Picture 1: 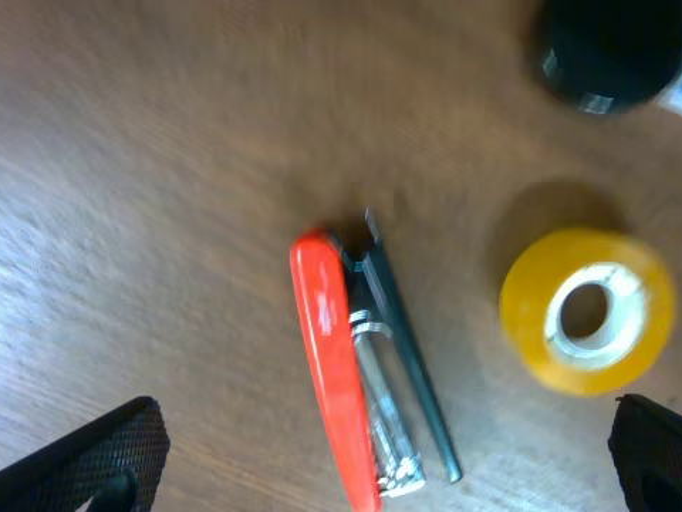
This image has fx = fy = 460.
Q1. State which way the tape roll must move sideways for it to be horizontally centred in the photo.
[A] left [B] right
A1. A

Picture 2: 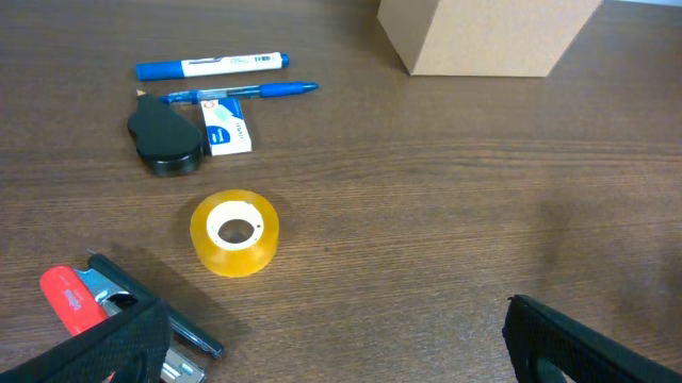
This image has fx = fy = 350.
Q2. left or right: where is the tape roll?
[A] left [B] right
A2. A

